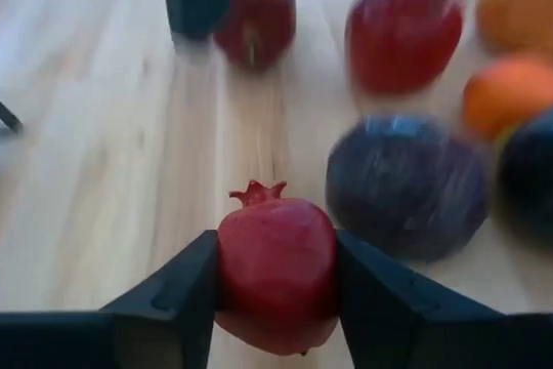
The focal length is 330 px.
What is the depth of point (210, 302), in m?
0.087
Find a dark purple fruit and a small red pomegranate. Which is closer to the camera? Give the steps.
Dark purple fruit: at (409, 185), depth ≈ 12.0 cm
Small red pomegranate: at (277, 269), depth ≈ 8.8 cm
Comparison: 8.8 < 12.0
Answer: small red pomegranate
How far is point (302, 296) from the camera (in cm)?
8.6
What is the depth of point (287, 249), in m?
0.090
